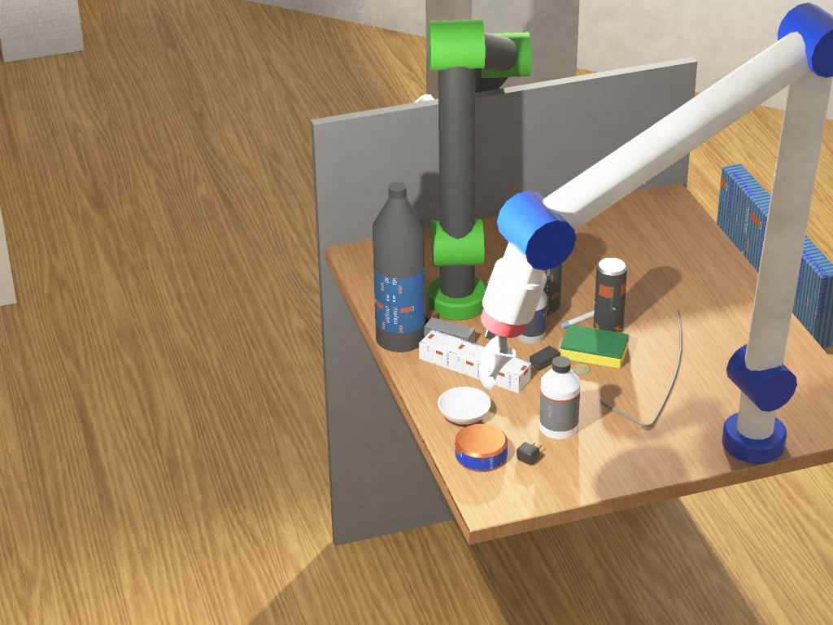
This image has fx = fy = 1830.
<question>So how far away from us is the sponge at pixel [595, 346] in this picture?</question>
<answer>About 3.15 m</answer>
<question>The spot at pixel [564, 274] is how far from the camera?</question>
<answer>About 3.38 m</answer>
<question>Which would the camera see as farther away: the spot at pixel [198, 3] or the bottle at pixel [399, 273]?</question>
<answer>The spot at pixel [198, 3]</answer>
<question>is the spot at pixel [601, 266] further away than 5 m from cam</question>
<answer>No</answer>
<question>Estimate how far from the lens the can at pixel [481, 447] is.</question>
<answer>About 2.92 m</answer>
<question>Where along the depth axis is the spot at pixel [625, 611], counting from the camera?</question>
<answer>About 3.73 m</answer>
